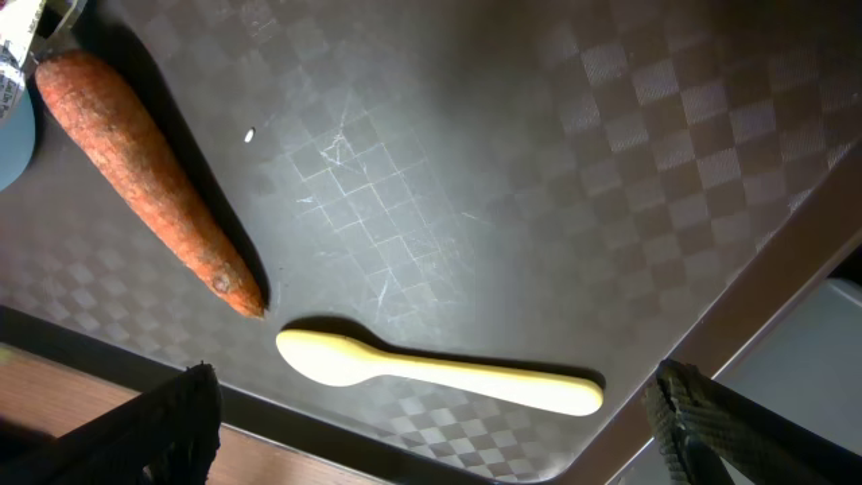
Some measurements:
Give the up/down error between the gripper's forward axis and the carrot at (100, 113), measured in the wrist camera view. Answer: up by 4.9cm
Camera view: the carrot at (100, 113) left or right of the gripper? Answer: left
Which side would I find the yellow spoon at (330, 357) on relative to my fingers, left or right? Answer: left
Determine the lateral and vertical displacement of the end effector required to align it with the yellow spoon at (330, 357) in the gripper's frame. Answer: left by 4.8cm, down by 7.1cm
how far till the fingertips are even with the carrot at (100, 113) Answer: 8.3cm
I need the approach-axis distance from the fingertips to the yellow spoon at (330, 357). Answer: 10.0cm
